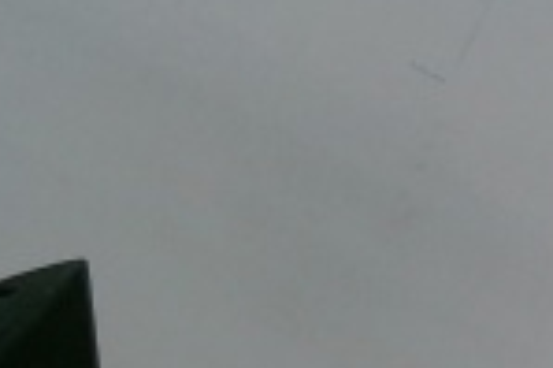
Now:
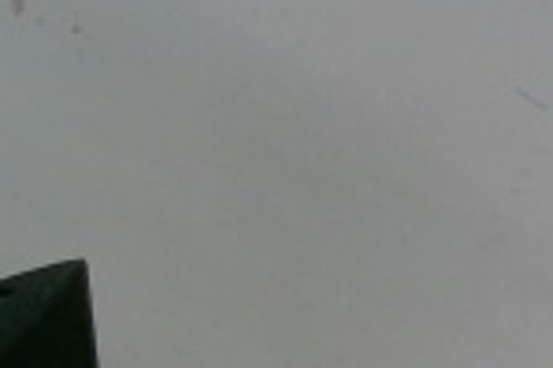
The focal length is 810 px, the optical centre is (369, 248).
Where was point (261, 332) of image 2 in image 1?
[184, 321]
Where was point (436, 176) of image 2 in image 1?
[341, 156]
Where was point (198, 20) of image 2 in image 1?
[97, 15]
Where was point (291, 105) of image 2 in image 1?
[193, 93]
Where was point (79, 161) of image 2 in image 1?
out of view
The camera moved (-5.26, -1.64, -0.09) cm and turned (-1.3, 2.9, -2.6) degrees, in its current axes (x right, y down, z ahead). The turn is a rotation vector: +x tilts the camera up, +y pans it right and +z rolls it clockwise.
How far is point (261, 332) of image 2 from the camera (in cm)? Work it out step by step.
In image 1: (184, 321)
Lens distortion: small
Without the rotation = (184, 321) rotated by (1.3, -2.9, 2.6) degrees = (138, 294)
Parallax in x = 138 − 261 = -123 px
Pixels from centre = 138 − 369 = -231 px
Depth = (focal length × move right − pixels from centre × move ahead) / parallax = (810 × (-5.26) − (-231) × (-0.09)) / (-123) = (-4260.6 − 20.79) / (-123) = -4281.39 / (-123) = 34.8 cm
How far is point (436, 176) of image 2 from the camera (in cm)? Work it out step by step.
In image 1: (341, 156)
Lens distortion: small
Without the rotation = (341, 156) rotated by (1.3, -2.9, 2.6) degrees = (304, 135)
Parallax in x = 304 − 436 = -132 px
Pixels from centre = 304 − 369 = -65 px
Depth = (focal length × move right − pixels from centre × move ahead) / parallax = (810 × (-5.26) − (-65) × (-0.09)) / (-132) = (-4260.6 − 5.85) / (-132) = -4266.45 / (-132) = 32.3 cm
